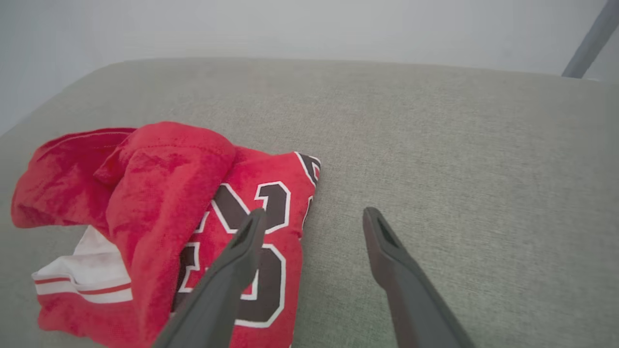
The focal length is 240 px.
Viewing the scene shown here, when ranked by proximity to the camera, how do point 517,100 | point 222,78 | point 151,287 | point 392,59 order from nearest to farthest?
point 151,287
point 517,100
point 222,78
point 392,59

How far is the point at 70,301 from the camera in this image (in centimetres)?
17.3

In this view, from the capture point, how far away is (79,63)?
30.13 inches

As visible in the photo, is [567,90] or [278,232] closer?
[278,232]

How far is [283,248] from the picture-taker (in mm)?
149

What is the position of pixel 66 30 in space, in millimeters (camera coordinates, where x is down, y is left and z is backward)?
(-434, 743, -680)

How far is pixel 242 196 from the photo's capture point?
17.2 cm

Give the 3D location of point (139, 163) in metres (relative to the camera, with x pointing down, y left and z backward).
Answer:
(-0.007, 0.120, -0.166)

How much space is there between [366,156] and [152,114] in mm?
298

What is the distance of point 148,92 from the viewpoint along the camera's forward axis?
0.382m

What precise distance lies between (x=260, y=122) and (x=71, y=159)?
16.9 cm

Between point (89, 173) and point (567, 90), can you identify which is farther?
point (567, 90)

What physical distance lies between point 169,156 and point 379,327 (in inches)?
7.03

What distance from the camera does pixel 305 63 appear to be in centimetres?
37.1

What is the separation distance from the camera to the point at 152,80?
1.354 ft

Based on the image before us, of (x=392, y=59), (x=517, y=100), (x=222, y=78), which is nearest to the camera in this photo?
(x=517, y=100)

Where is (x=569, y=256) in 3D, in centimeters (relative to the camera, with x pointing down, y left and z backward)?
(5.6, -17.4, -15.1)

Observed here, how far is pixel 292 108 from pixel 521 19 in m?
0.440

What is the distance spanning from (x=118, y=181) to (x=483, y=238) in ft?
0.930

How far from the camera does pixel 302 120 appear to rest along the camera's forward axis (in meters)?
0.271

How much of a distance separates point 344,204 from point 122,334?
18.4 cm

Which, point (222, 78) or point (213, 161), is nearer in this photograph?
point (213, 161)

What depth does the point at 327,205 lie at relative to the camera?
0.653 ft
